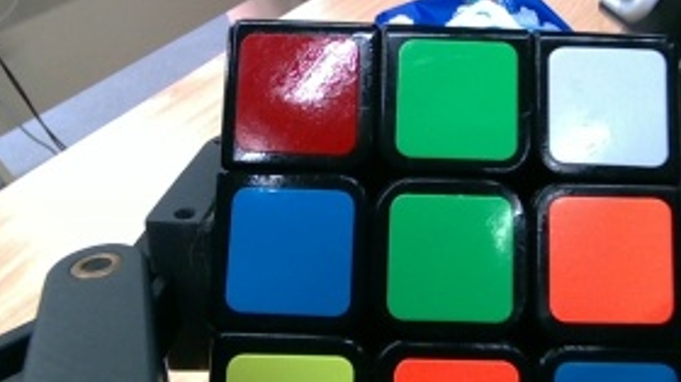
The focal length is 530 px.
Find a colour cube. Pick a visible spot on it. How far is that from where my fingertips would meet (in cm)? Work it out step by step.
Where the fingertips would meet: pixel (411, 165), depth ≈ 11.2 cm
Colour cube: pixel (446, 307), depth ≈ 7.1 cm
Forward = object depth − fingertip depth = 7.1 − 11.2 = -4.1 cm
Right of the fingertips ≈ 0.1 cm
Down from the fingertips ≈ 1.8 cm
Straight-line distance = √(forward² + right² + down²) = √((-4.1)² + 0.1² + 1.8²) = 4.5 cm
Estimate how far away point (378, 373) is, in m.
0.070
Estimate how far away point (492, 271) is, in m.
0.071
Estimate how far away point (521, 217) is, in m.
0.071
